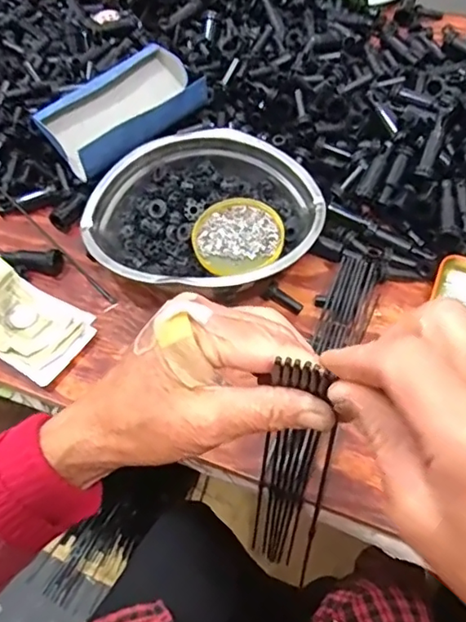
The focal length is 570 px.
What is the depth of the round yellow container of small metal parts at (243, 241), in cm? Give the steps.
Endpoints: (190, 236), (285, 236)
Physical size ≈ 8.9 cm
Apparent size = 285 - 190 = 95 px
Distance from the camera = focal length · physical size / apparent size = 570 · 8.9 / 95 = 53.4 cm
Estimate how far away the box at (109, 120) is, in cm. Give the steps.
Endpoints: (55, 150), (183, 65)
Physical size ≈ 16.2 cm
Apparent size = √((183 - 55)² + (150 - 65)²) = 154 px
Distance from the camera = focal length · physical size / apparent size = 570 · 16.2 / 154 = 60.0 cm
